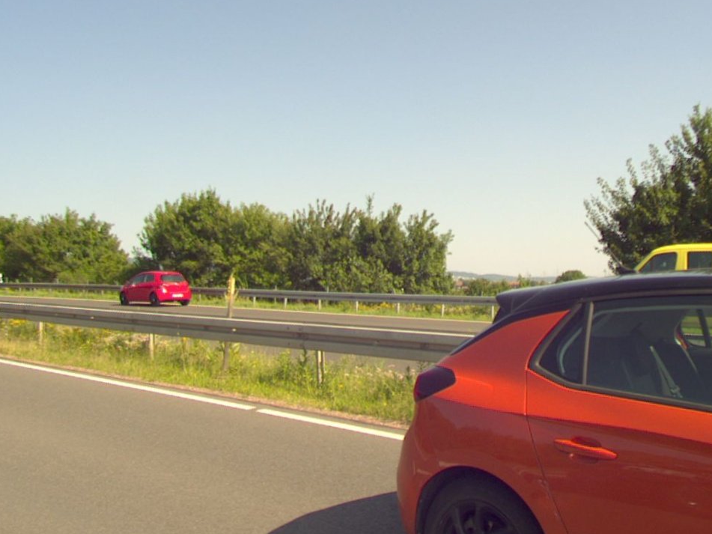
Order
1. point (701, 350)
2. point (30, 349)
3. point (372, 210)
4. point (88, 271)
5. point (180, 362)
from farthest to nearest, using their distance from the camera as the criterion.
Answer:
point (88, 271)
point (372, 210)
point (30, 349)
point (180, 362)
point (701, 350)

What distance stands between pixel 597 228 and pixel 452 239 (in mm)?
9436

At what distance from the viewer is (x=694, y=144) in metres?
24.0

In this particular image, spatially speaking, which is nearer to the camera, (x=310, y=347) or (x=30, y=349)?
(x=310, y=347)

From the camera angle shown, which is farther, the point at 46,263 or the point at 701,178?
the point at 46,263

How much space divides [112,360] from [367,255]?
2274cm

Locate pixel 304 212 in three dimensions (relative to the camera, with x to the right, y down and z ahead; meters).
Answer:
(-2.55, -2.65, 37.47)

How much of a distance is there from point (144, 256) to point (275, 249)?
951 cm

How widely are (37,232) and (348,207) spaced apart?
29.0 meters

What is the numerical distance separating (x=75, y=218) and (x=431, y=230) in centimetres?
3112

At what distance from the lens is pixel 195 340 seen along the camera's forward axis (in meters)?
10.7

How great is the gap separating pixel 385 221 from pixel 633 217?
1313 cm

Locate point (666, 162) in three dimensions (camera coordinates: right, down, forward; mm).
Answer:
(10126, -3291, 23824)

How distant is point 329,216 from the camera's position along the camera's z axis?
120 feet

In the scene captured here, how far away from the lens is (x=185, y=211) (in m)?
41.9

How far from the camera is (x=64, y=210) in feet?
183

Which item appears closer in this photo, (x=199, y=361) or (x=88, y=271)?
(x=199, y=361)

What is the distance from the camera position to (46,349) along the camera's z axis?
14311 millimetres

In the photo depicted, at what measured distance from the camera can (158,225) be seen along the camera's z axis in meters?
44.1

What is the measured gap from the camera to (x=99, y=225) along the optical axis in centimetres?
5522

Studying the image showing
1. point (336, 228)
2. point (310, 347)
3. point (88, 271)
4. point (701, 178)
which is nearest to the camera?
point (310, 347)

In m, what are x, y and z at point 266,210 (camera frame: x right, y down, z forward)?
(-4.80, -3.00, 40.86)

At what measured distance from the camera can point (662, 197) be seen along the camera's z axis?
24101 millimetres
